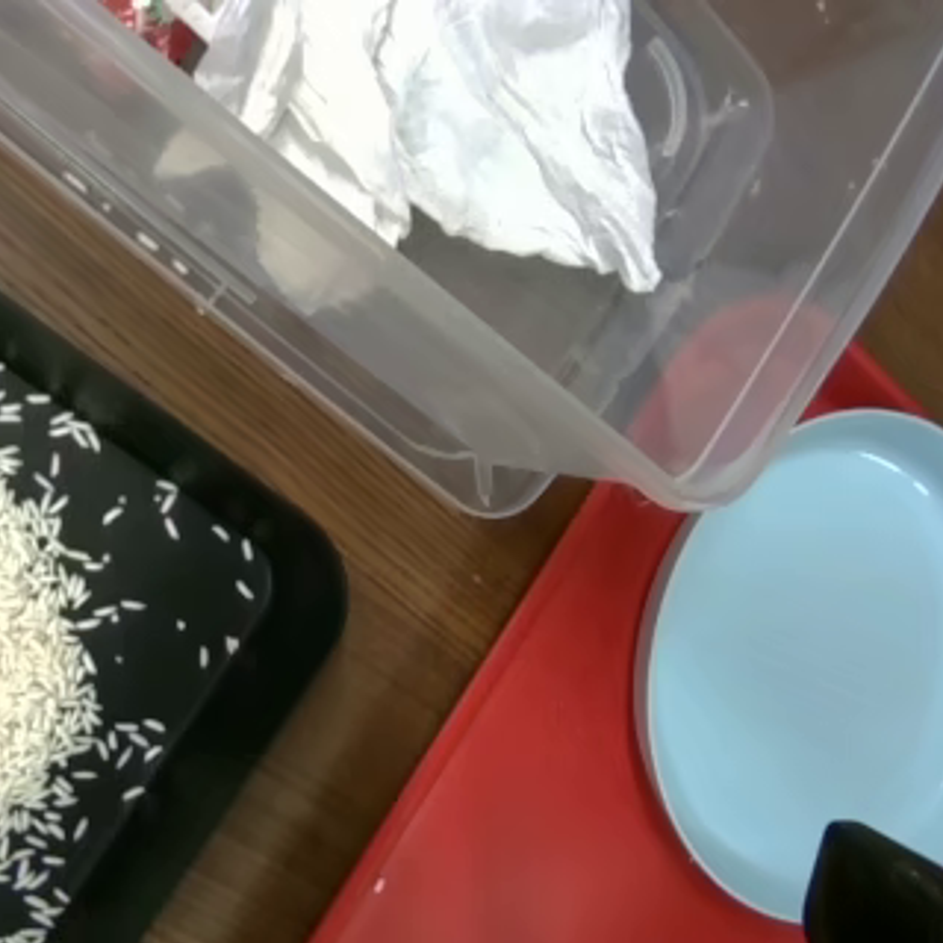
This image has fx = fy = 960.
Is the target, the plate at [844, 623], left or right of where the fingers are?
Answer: right
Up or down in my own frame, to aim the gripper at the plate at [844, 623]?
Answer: down
